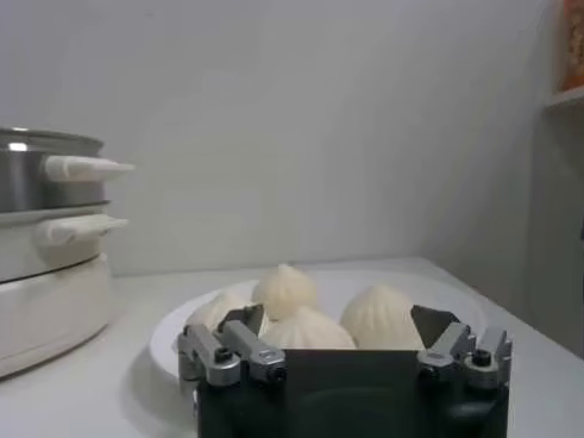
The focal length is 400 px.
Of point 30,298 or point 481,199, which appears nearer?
point 30,298

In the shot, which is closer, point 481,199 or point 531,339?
point 531,339

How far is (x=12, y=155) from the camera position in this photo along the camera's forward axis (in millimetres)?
363

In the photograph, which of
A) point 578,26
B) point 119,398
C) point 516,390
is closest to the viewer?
point 516,390

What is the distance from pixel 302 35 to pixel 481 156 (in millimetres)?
391

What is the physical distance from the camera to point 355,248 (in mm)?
735

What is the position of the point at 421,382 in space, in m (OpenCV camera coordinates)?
(0.049, 0.062, 0.145)

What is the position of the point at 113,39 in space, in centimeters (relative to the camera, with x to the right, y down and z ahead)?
(-30.0, -30.2, 69.0)

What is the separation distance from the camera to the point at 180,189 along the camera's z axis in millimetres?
720

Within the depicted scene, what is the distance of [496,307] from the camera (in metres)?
0.440

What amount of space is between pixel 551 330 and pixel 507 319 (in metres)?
0.485

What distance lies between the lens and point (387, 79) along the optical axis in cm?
69.1

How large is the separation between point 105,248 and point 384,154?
0.533 meters

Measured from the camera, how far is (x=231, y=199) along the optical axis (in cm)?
72.2

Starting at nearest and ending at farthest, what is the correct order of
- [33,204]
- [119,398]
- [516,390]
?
1. [516,390]
2. [119,398]
3. [33,204]

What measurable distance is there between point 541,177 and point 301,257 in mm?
487

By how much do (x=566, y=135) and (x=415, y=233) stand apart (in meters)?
0.346

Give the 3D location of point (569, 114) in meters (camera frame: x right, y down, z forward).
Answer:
(0.522, -0.196, 0.703)

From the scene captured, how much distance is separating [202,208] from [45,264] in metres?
0.345

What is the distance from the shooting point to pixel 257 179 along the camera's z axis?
71.6 centimetres

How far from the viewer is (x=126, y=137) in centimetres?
70.6

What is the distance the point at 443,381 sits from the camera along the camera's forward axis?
143 mm
